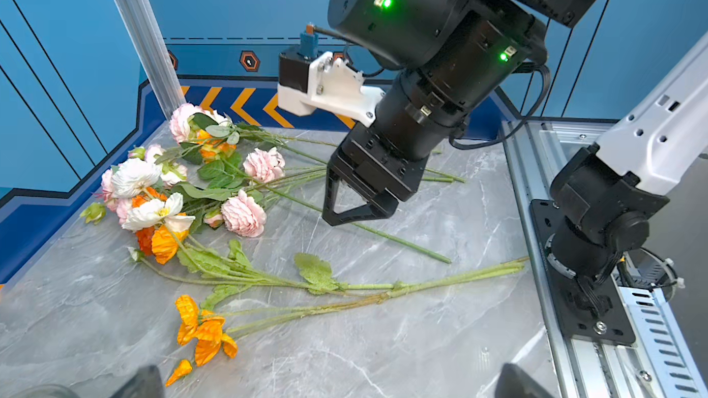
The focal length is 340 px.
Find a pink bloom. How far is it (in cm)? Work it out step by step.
Location: (242, 213)
Edge pixels: (228, 199), (259, 235)
Apparent size = sqrt((259 - 228)^2 + (235 - 199)^2) = 48 px
True size ≈ 6.8 cm
Distance from the camera = focal length * true size / apparent size = 340 * 6.8 / 48 = 48.2 cm
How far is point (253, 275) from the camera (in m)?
0.461
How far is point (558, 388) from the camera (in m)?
0.348
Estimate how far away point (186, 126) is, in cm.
61.1
